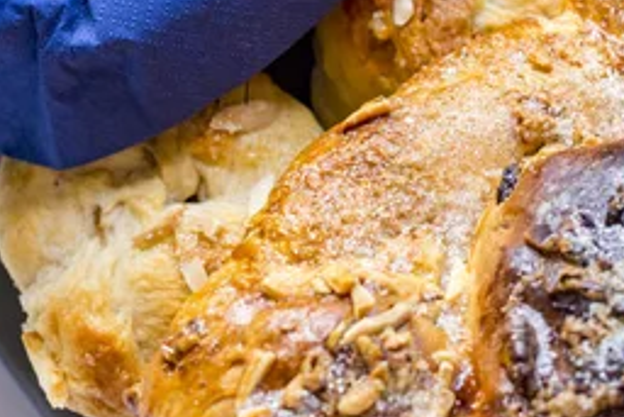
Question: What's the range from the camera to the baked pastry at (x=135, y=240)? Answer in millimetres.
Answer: around 583 mm

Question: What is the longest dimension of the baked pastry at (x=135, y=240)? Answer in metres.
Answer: around 0.092 m

